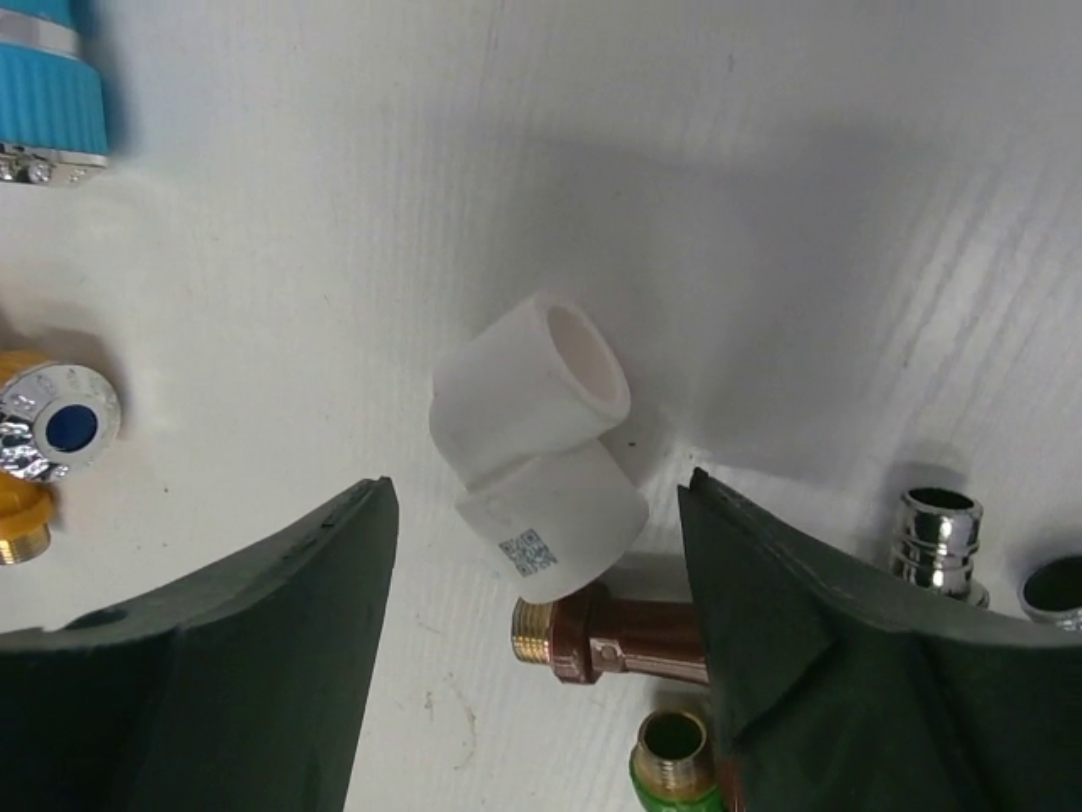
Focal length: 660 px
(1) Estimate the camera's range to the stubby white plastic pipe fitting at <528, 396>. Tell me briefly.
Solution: About 13.9 cm from the camera.
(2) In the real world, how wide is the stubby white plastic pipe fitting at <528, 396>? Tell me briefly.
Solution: About 4.6 cm, judging by the image.
